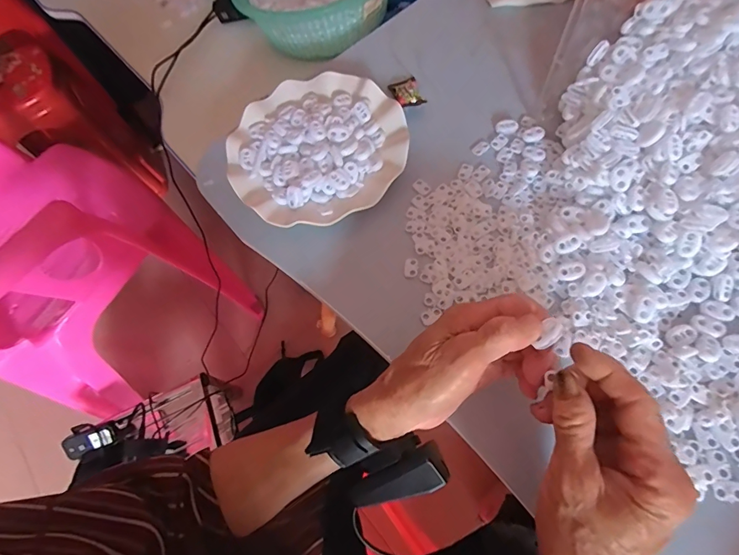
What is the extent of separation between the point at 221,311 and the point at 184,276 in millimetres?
154

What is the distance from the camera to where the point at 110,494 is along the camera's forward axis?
0.917ft

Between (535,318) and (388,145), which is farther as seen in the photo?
(388,145)

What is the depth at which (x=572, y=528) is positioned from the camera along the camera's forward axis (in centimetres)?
21.3

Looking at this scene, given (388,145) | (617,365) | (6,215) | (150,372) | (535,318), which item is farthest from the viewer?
(150,372)

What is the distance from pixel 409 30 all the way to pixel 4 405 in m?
1.41

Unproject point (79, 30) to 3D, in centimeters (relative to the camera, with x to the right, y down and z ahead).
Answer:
(-86.1, -73.4, 119.7)

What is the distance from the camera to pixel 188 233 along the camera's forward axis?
87.5 cm

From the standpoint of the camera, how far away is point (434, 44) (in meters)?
0.48

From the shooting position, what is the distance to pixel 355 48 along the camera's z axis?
0.50m

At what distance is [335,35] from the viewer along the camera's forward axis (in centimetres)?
55.5

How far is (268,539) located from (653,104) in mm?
538

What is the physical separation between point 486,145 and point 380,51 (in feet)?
0.58

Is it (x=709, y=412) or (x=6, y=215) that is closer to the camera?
(x=709, y=412)

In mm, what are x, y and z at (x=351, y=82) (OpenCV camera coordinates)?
(-20, -214, 445)

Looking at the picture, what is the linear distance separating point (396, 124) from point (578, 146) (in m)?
0.17

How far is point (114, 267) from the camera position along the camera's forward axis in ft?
2.52

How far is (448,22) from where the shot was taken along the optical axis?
49.3cm

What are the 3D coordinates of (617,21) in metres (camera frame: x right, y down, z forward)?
(0.225, -0.232, 0.369)

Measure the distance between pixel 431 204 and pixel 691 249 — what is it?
214mm

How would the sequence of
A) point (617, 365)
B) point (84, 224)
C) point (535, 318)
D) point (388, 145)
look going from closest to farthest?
point (617, 365) → point (535, 318) → point (388, 145) → point (84, 224)

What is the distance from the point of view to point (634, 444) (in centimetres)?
21.8

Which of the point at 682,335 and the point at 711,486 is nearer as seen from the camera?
the point at 711,486
